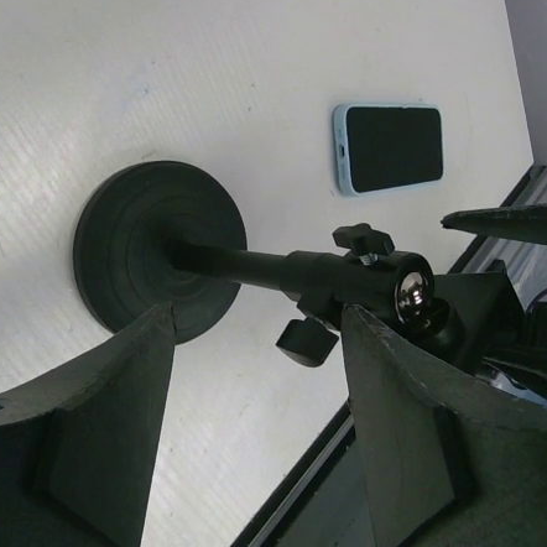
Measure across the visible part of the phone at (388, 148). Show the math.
Actual span ≈ 6.9 cm
Endpoints: (386, 105), (390, 187)
Span in the image = √((390 − 386)² + (187 − 105)²) = 82 px
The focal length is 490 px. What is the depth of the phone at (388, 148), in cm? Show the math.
Distance = focal length × actual span ÷ span in the image = 490 × 6.9 ÷ 82 = 41.2 cm
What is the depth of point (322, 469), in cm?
41.8
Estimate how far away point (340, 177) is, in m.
0.392
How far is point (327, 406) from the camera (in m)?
0.412
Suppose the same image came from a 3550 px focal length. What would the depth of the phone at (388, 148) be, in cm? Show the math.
Distance = focal length × actual span ÷ span in the image = 3550 × 6.9 ÷ 82 = 298.7 cm
